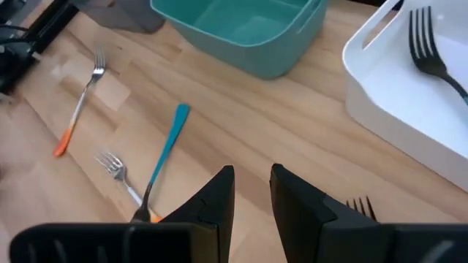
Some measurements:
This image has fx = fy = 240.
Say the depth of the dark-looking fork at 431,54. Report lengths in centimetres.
~22.8 cm
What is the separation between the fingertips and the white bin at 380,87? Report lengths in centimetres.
~20.3 cm
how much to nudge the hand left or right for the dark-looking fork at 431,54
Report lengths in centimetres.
18.4 cm to the right
